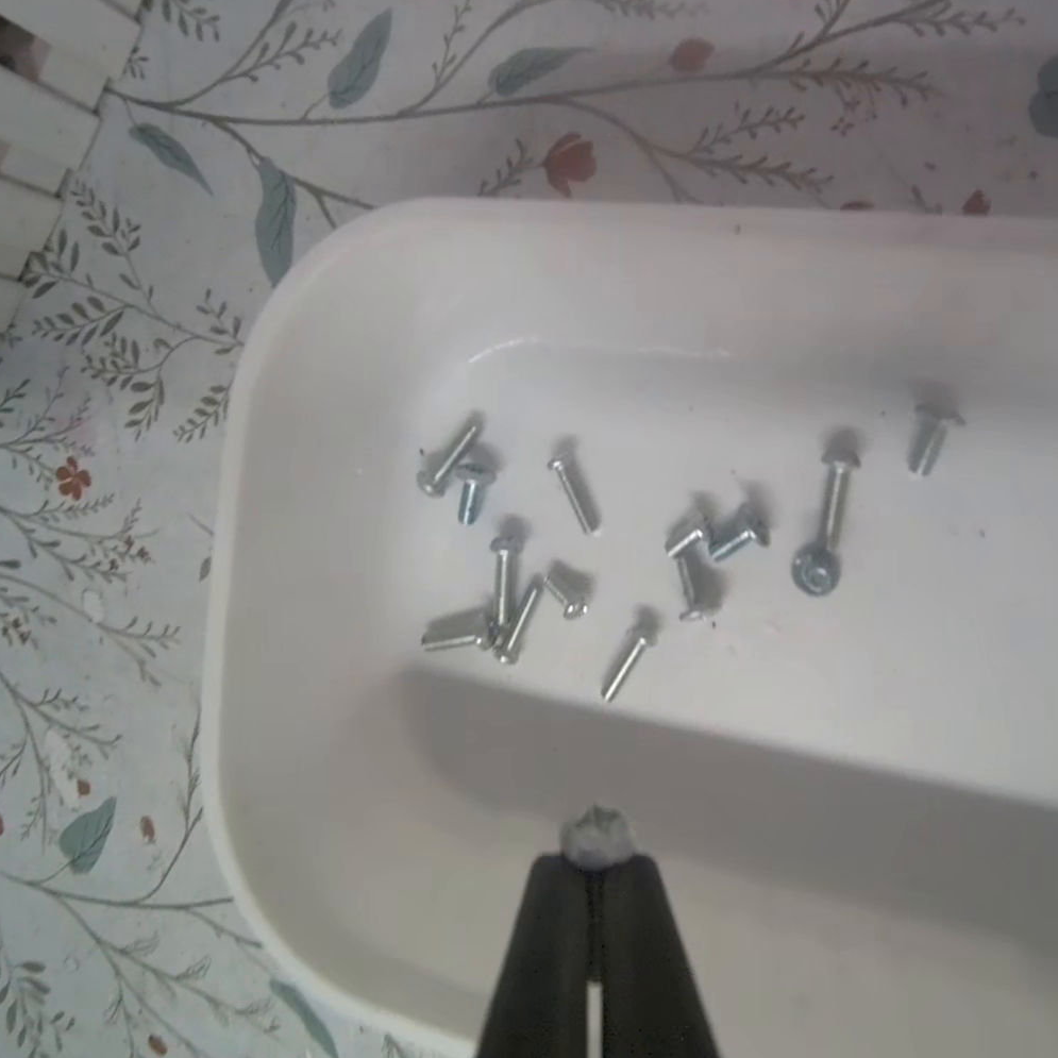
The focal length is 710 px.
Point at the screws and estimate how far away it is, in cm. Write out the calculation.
Pixel: (576, 498)
Edge pixels: (556, 454), (596, 530)
Size in pixels = sqrt((596 - 556)^2 + (530 - 454)^2) = 86 px
Physical size ≈ 2.3 cm
Depth = focal length * physical size / size in pixels = 710 * 2.3 / 86 = 19.0 cm
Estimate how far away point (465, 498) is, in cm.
21.0
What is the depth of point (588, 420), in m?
0.204
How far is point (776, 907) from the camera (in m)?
0.191
